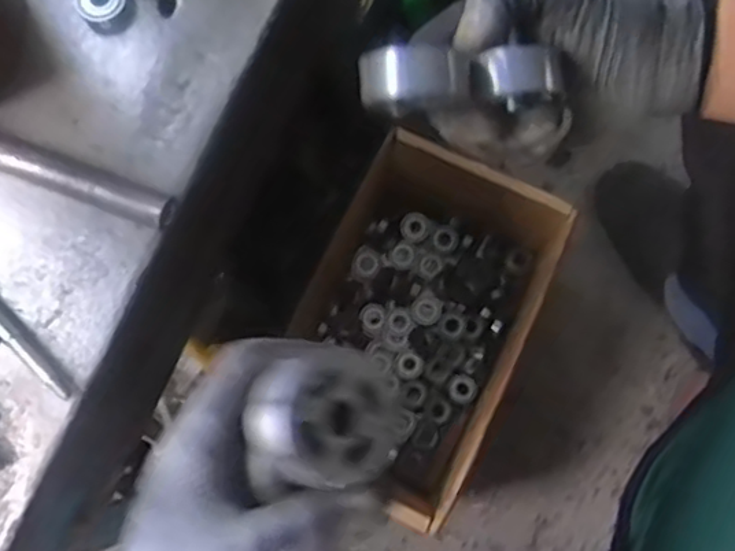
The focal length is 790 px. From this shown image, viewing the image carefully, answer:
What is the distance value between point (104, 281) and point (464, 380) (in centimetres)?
44.7

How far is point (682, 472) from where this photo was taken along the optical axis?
0.456m

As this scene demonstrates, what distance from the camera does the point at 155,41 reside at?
18.80 inches

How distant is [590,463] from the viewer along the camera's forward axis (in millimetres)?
831

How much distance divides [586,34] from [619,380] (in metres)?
0.567

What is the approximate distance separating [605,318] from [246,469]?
2.165 feet

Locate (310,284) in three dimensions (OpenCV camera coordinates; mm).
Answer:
(-59, 9, 822)

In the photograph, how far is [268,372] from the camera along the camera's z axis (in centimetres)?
30.1

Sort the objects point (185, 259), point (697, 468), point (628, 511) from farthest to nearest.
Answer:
1. point (185, 259)
2. point (628, 511)
3. point (697, 468)

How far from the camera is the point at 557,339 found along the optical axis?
0.873 meters

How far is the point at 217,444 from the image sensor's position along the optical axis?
29.4cm

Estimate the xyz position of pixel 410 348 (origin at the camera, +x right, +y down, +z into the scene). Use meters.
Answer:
(0.046, 0.077, 0.825)

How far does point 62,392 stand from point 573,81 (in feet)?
1.039

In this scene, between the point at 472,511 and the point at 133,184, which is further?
the point at 472,511

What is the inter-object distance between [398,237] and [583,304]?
0.228 m

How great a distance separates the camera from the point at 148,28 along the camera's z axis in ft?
1.574

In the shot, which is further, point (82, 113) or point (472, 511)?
point (472, 511)

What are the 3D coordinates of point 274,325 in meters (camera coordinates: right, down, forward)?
(-0.094, 0.051, 0.798)

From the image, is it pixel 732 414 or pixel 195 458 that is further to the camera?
pixel 732 414

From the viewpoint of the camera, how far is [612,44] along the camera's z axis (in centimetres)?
37.4

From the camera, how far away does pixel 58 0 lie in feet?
1.606

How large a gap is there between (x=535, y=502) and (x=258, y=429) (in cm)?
60.2

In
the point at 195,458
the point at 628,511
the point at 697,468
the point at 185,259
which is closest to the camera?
the point at 195,458
